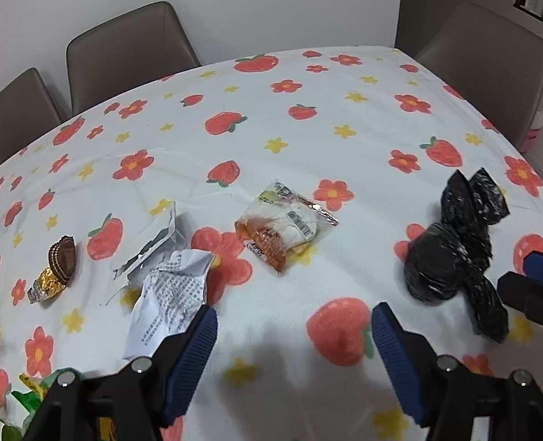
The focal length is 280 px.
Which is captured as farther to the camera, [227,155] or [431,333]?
[227,155]

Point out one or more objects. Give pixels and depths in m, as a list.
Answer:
- tablecloth (301, 134): 0.304 m

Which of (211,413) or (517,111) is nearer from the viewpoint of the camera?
(211,413)

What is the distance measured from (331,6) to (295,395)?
1131mm

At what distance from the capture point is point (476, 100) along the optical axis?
2.288ft

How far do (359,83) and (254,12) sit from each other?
681 mm

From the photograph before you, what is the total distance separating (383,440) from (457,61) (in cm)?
104.1

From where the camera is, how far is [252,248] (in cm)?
22.1

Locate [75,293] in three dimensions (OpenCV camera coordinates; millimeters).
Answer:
(-191, 66, 215)

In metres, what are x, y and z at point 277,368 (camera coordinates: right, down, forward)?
(0.003, 0.098, 0.167)

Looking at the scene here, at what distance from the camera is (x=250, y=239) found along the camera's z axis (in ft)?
0.721

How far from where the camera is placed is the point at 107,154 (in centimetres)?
33.6

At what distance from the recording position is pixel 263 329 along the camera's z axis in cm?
18.5

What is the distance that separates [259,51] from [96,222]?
903mm

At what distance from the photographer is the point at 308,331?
18.0 centimetres

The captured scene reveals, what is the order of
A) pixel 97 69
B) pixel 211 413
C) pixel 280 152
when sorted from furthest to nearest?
pixel 97 69
pixel 280 152
pixel 211 413

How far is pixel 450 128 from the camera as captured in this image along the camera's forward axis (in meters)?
0.299

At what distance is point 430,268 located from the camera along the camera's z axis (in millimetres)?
159
